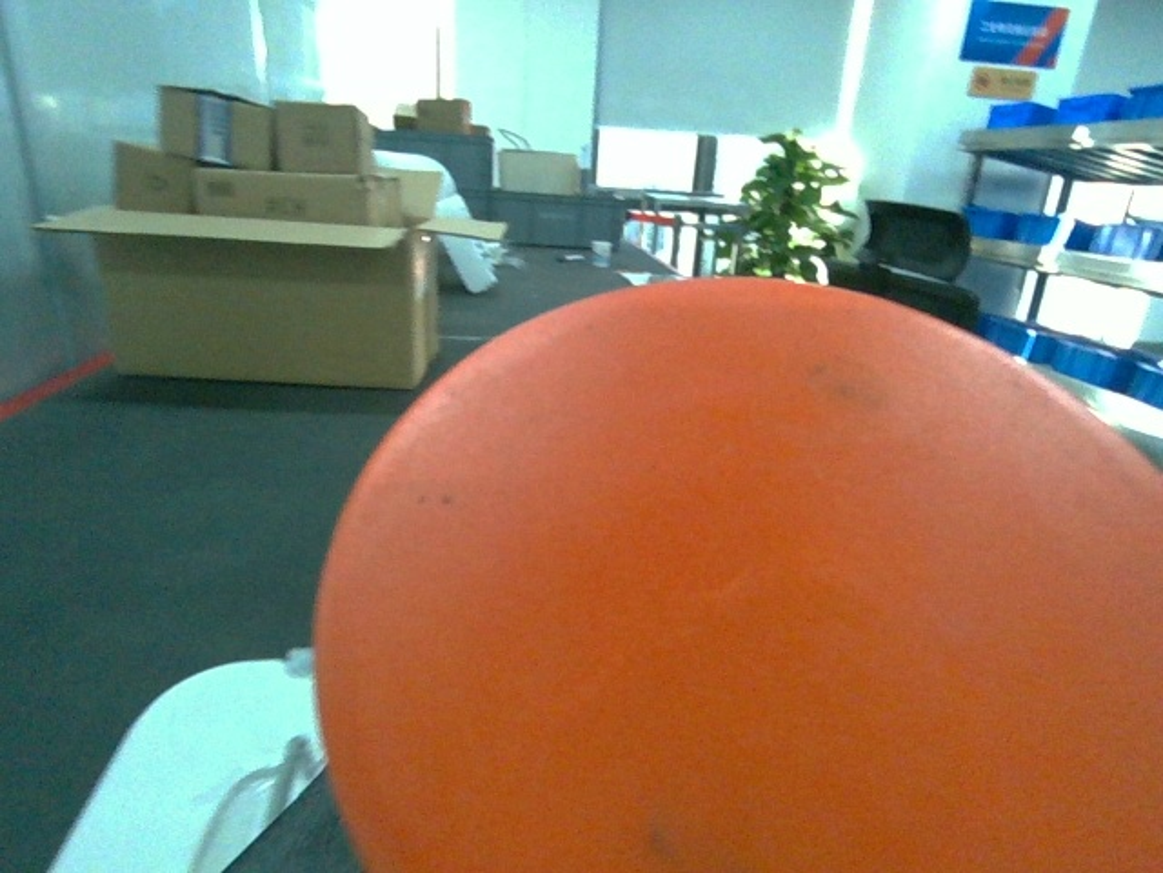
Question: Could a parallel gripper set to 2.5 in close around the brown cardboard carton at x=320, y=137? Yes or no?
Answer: no

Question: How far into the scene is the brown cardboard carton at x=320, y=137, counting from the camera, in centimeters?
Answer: 107.0 cm

